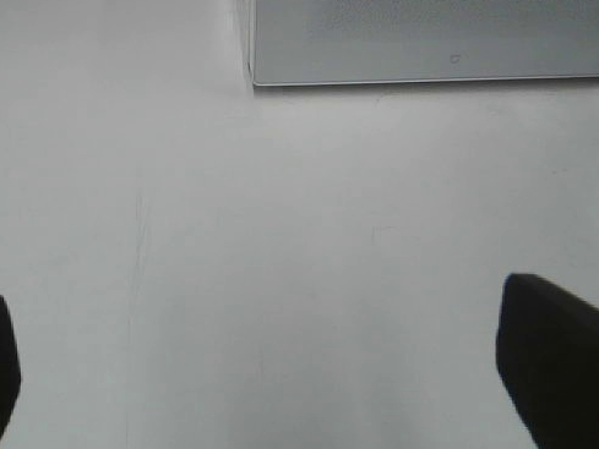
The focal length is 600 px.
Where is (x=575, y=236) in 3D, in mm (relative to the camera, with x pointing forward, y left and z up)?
(444, -193, -8)

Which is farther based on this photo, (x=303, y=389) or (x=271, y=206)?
(x=271, y=206)

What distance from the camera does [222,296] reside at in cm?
39.6

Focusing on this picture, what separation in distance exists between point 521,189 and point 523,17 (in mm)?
138

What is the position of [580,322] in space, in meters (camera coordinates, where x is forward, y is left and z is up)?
(0.101, -0.044, -0.015)

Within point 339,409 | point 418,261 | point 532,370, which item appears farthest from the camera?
point 418,261

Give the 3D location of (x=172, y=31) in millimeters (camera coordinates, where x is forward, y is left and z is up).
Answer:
(565, 122, 186)

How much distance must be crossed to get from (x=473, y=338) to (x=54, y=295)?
0.874ft

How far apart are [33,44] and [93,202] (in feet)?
0.69

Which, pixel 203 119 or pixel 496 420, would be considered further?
pixel 203 119

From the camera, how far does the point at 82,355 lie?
36.5 centimetres

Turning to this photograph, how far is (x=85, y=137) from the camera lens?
474 mm

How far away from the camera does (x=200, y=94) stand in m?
0.51

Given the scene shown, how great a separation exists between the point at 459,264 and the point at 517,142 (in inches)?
5.40

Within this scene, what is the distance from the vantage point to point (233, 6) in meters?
0.60

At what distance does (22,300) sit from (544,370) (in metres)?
0.35

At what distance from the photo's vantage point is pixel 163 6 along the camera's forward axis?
0.59m

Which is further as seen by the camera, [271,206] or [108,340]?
[271,206]

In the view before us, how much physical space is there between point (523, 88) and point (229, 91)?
25.8 centimetres

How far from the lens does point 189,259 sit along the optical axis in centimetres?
41.1

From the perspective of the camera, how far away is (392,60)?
50.0 cm

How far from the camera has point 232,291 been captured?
39.9cm

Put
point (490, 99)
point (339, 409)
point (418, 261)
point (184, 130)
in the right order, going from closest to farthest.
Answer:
point (339, 409)
point (418, 261)
point (184, 130)
point (490, 99)
